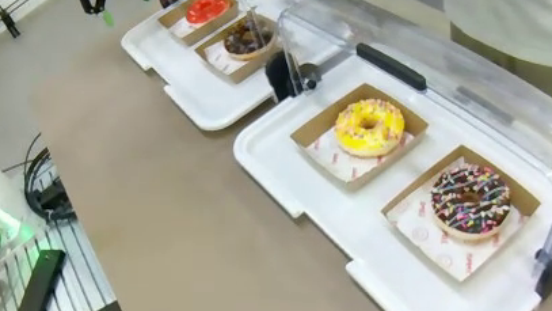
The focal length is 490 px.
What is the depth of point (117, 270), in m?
0.68
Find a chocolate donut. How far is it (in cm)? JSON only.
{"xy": [469, 194], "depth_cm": 52.3}
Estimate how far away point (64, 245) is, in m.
0.95
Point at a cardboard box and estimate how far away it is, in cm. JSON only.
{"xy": [353, 171], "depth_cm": 62.4}
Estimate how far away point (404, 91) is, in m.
0.67
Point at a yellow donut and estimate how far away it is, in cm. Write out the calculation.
Location: (370, 126)
Edge pixels: (335, 128), (403, 128)
Apparent span = 403 − 335 = 68 px
Actual span ≈ 9.1 cm
Depth = focal length × actual span ÷ apparent span = 490 × 9.1 ÷ 68 = 65.6 cm
